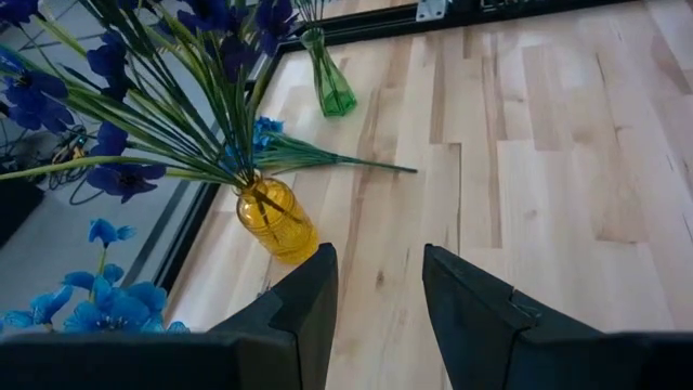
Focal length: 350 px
Q: If the wrist rolled 180 degrees so the camera is upside down, would the yellow vase show up to the right or left of the purple flower seen at (109, 180)?
A: left
Q: Would the purple flower seen at (109, 180) have to move leftward in the picture to reach its centre?
A: no
Q: Would `dist(the yellow vase) > dist(the purple flower seen at (109, 180))` evaluate to true, with dist measured from the camera?
A: yes
